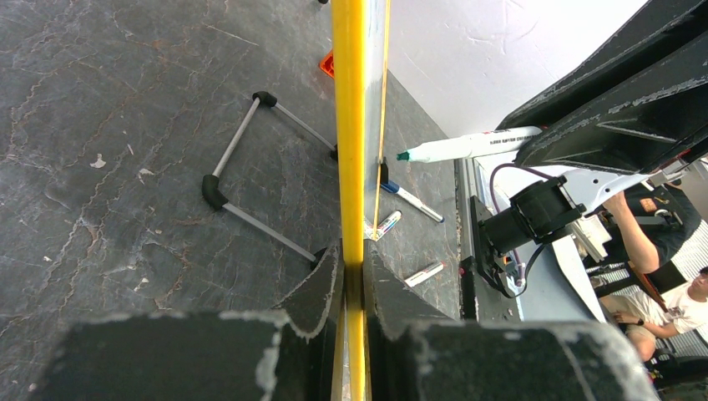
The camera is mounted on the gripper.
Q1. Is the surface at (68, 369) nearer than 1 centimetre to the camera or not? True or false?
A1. False

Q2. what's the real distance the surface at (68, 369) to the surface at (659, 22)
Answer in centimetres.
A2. 21.3

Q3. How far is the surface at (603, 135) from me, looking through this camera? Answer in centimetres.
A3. 16.8

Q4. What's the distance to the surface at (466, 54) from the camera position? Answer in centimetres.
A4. 72.3

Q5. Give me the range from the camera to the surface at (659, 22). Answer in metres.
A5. 0.150

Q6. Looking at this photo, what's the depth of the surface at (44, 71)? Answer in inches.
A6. 8.3

